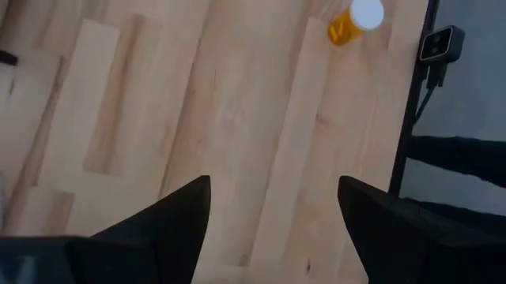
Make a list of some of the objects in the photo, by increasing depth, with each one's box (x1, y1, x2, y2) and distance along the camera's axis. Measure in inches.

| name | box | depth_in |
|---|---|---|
| orange pill bottle | [327, 0, 384, 46] | 12.3 |
| black plastic object | [419, 25, 465, 63] | 14.4 |

